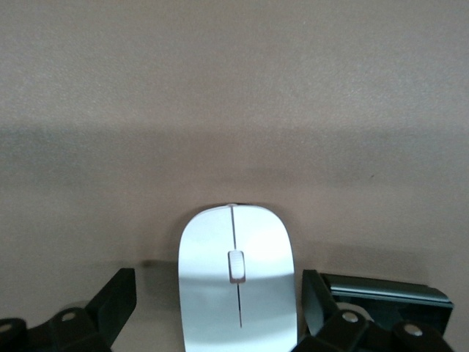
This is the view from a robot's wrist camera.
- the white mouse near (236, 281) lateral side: Right.
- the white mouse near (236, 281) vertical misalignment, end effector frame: 1.6 cm up.
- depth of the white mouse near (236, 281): 13.4 cm.
